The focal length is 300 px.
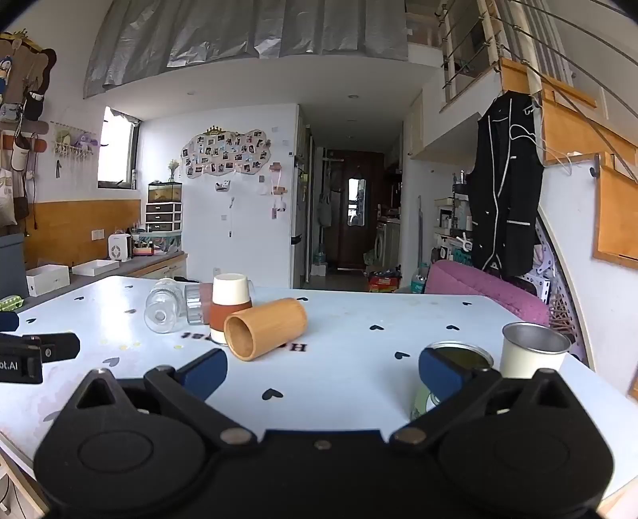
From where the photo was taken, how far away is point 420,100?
1.888 metres

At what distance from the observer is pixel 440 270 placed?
1164 millimetres

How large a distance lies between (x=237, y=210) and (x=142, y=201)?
107.0 centimetres

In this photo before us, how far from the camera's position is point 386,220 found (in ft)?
12.094

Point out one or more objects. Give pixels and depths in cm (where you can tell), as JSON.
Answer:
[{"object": "metal cup", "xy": [532, 351], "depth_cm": 21.6}, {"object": "glass", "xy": [162, 310]}, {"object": "upside-down cup", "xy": [230, 304], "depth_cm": 42.5}, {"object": "wooden cup", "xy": [265, 327], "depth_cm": 38.7}, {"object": "can", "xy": [459, 357]}, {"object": "pink chair", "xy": [483, 290]}]

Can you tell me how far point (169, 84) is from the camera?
64.81 inches

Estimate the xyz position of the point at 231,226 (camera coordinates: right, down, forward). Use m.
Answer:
(-0.848, -0.462, 2.571)

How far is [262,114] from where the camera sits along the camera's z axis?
2.347 m

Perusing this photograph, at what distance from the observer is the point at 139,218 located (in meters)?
2.543

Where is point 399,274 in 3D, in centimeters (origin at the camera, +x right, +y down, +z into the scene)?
(68.8, -2.2, 268.7)

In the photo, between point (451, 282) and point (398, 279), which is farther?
point (398, 279)

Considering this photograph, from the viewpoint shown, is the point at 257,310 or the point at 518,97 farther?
the point at 518,97

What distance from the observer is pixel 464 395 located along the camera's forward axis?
7.1 centimetres

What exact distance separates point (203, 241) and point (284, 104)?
4.806 ft

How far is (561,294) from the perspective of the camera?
0.611 m

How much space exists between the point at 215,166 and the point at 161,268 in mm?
1041

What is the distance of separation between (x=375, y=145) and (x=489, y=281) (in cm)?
346.5

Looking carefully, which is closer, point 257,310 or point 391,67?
point 257,310
